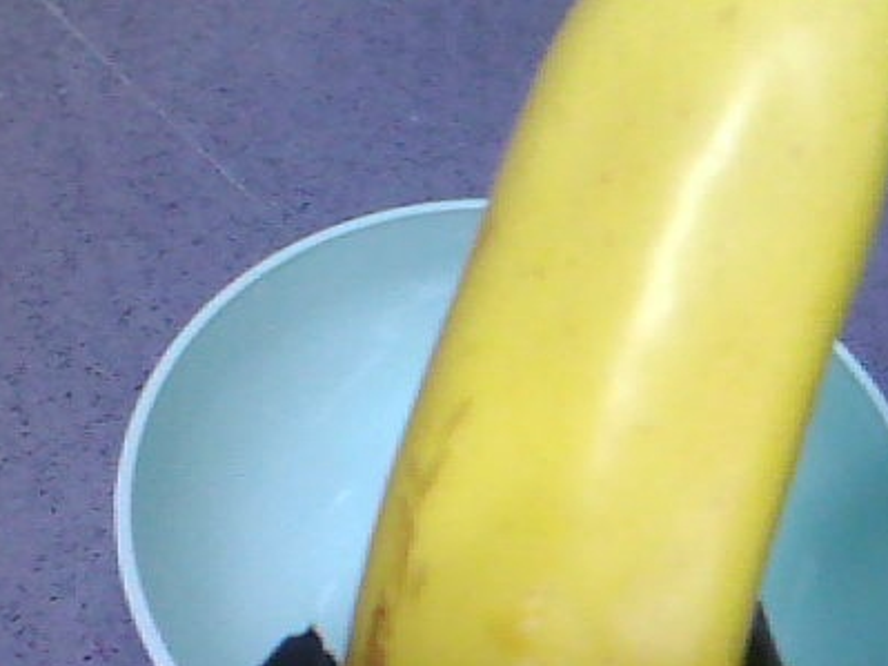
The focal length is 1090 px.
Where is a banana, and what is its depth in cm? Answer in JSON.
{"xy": [599, 453], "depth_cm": 9.7}
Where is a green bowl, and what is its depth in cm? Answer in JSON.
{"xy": [268, 419], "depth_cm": 30.9}
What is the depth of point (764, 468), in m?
0.103
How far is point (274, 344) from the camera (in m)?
0.306
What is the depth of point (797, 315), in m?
0.104
